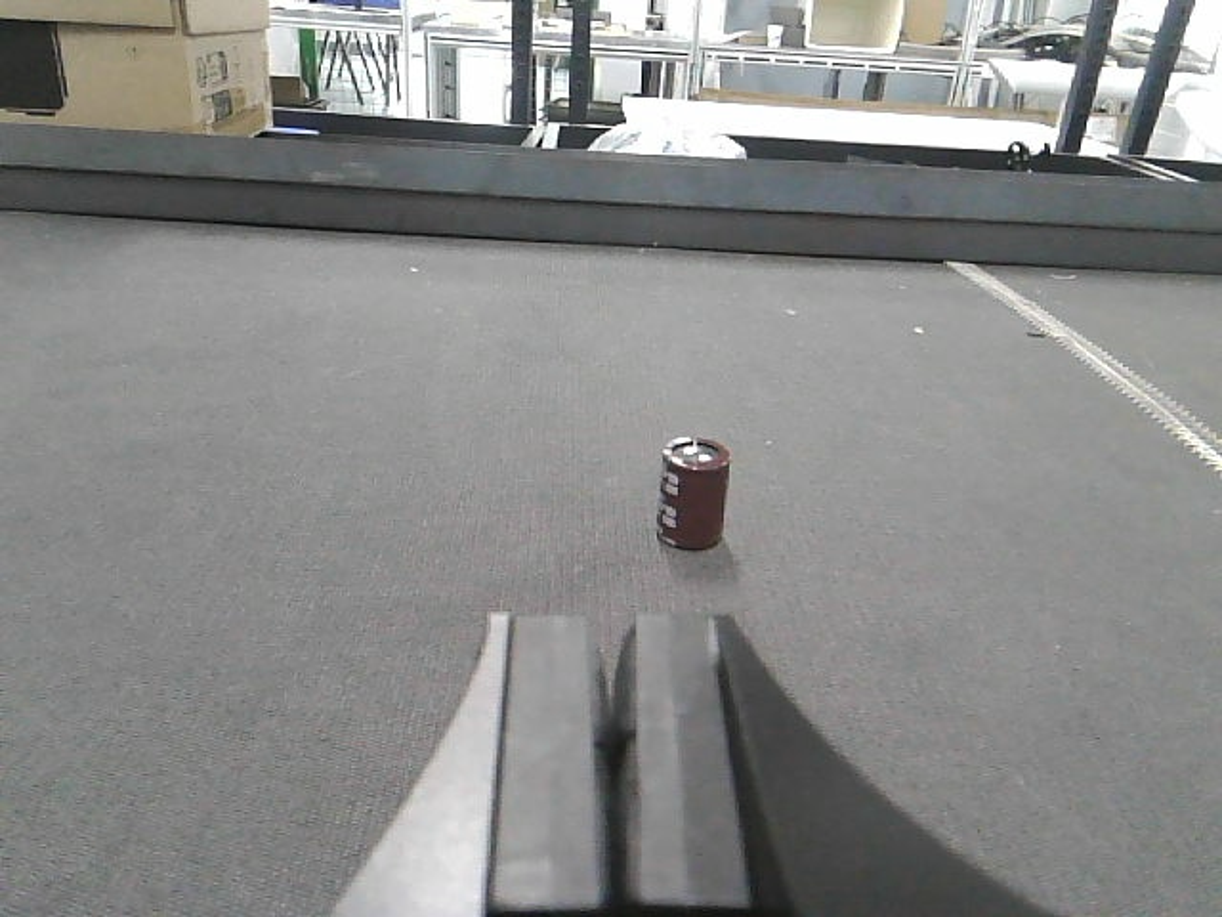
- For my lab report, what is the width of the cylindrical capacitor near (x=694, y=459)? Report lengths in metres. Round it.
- I'd estimate 0.03 m.
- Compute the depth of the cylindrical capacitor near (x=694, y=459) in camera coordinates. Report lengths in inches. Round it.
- It's about 16 in away.
